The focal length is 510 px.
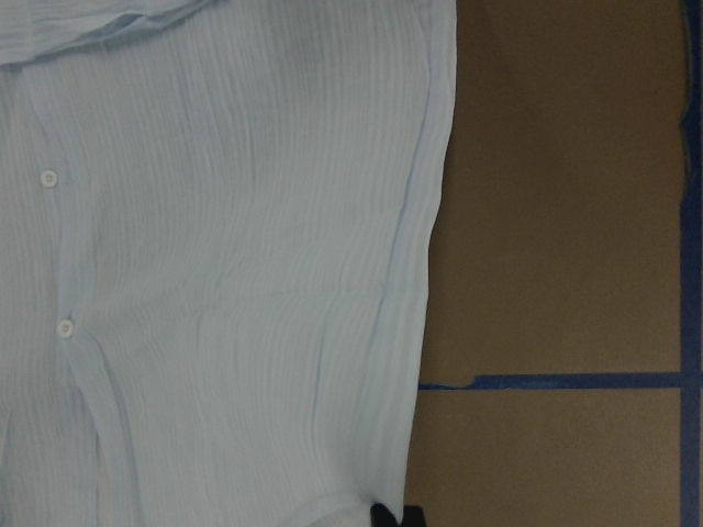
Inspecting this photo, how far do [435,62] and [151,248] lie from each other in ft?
0.740

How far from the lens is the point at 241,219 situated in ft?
1.084

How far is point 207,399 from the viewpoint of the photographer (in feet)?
1.103

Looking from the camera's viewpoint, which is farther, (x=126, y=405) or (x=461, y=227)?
(x=126, y=405)

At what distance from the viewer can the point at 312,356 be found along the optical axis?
0.300 m

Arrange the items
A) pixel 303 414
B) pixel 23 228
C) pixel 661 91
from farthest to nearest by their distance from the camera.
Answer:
pixel 23 228, pixel 303 414, pixel 661 91

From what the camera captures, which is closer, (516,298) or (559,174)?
(559,174)

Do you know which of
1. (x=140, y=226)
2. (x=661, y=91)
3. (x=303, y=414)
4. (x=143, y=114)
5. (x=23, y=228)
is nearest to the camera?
(x=661, y=91)

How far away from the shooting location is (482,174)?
281 millimetres

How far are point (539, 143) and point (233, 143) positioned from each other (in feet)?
0.592

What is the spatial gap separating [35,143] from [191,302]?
0.161 meters

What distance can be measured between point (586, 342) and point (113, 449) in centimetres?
32.7

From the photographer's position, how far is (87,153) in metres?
0.350

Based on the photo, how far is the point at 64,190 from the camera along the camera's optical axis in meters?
0.363

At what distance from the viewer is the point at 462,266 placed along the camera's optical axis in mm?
299

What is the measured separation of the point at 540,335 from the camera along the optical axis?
298mm

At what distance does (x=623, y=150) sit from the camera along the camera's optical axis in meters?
0.259

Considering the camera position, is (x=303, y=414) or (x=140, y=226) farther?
(x=140, y=226)

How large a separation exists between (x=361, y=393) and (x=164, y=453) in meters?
0.169

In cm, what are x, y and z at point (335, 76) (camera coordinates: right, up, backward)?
(-1.0, 10.6, -28.9)

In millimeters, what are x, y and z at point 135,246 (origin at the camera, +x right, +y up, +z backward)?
(-153, 11, -358)

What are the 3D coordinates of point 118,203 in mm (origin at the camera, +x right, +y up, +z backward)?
(-163, 41, -353)

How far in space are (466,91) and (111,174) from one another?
241mm
